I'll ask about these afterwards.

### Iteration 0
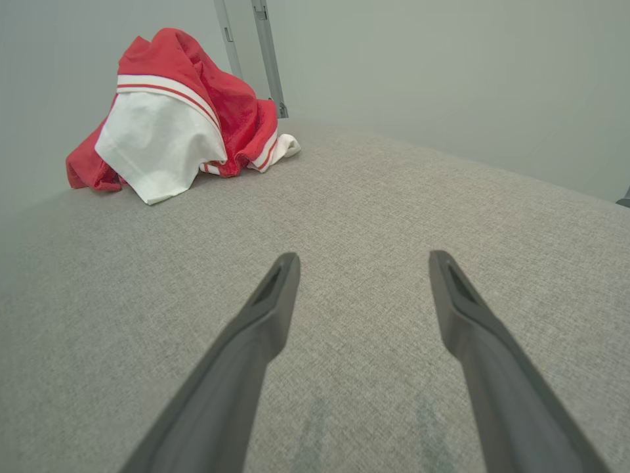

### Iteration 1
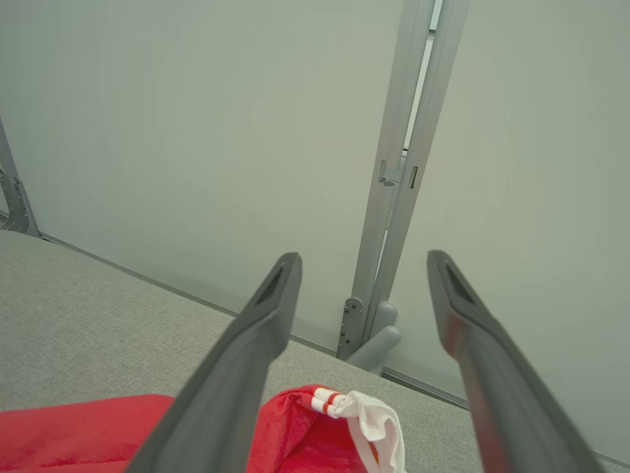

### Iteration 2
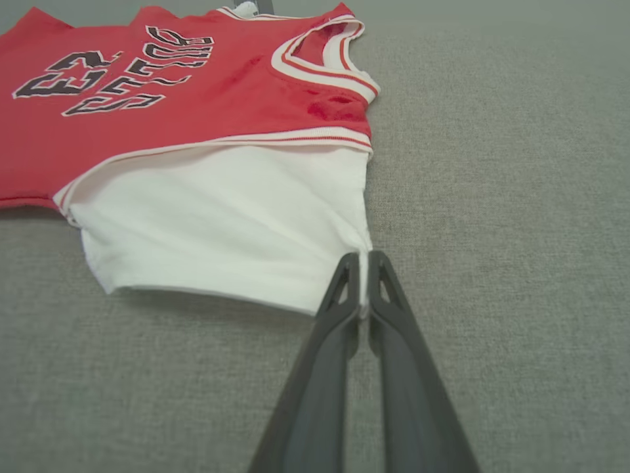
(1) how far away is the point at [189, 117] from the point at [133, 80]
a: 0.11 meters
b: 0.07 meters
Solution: b
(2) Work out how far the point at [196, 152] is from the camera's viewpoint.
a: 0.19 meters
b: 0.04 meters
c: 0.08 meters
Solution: a
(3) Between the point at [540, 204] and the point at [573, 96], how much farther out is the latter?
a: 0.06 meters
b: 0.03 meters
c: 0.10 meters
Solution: a
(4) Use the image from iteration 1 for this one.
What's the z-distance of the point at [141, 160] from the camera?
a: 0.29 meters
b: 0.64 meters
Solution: b
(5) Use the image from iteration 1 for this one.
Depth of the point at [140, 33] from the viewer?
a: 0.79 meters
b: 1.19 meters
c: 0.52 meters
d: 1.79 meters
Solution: c
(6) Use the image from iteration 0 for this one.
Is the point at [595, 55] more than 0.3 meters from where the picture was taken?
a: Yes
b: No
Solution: a
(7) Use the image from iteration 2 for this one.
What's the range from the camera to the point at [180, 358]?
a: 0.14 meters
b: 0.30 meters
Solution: a
